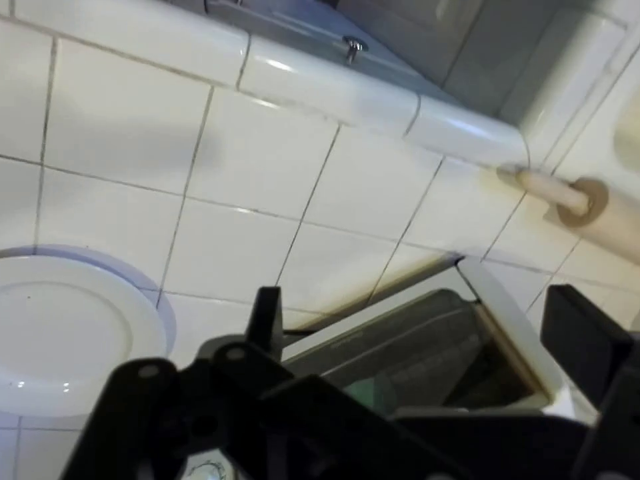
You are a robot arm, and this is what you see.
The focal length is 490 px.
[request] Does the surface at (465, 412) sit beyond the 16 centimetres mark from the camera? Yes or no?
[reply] no
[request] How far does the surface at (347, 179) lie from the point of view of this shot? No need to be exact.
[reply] about 46 centimetres
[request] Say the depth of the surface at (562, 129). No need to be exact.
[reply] about 48 centimetres
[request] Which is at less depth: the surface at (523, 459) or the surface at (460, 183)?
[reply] the surface at (523, 459)
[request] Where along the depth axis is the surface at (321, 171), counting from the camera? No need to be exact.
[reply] about 45 centimetres
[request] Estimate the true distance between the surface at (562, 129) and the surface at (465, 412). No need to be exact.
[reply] about 46 centimetres
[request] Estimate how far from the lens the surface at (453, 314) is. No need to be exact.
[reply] about 48 centimetres
